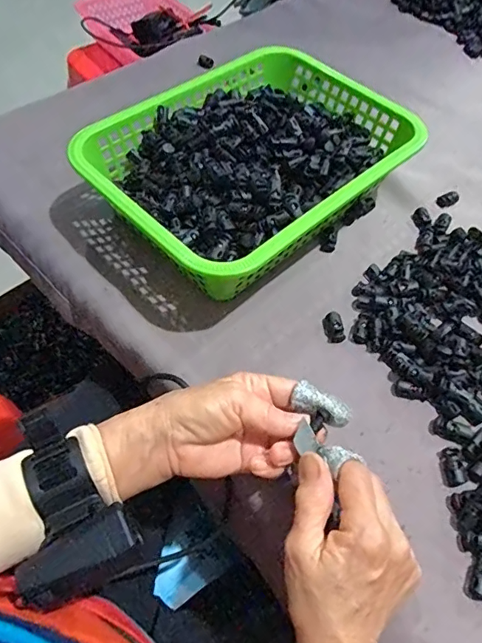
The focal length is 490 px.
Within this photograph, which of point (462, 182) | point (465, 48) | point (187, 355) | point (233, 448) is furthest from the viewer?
point (465, 48)

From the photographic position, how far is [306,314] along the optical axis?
442mm

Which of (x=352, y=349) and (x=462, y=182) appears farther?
(x=462, y=182)

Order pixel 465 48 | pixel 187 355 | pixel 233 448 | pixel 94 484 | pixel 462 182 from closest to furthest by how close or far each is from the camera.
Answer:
pixel 94 484 < pixel 233 448 < pixel 187 355 < pixel 462 182 < pixel 465 48

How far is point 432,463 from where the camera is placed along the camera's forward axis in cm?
37.0

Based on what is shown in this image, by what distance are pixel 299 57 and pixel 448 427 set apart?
0.421 meters

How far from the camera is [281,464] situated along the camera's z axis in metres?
0.318

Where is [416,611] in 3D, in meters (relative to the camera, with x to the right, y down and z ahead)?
(0.115, 0.190, 0.319)

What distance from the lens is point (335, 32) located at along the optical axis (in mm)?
738

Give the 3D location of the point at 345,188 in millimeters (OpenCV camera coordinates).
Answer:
(90, -114, 417)

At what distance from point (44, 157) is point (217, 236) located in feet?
0.851

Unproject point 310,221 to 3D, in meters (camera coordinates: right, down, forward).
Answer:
(0.057, -0.082, 0.396)

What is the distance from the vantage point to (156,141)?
46.3 centimetres

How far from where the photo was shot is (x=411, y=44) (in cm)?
72.5

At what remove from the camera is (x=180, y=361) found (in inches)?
15.83

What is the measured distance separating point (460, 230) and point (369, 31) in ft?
1.410

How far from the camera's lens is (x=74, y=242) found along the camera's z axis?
46.7 centimetres

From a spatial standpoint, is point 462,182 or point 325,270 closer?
point 325,270

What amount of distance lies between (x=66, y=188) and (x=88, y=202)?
3.4cm

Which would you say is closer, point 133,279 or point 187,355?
point 187,355

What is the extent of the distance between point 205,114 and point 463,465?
38.6 centimetres

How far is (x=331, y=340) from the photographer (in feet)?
1.390

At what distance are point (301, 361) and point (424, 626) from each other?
20.4 cm
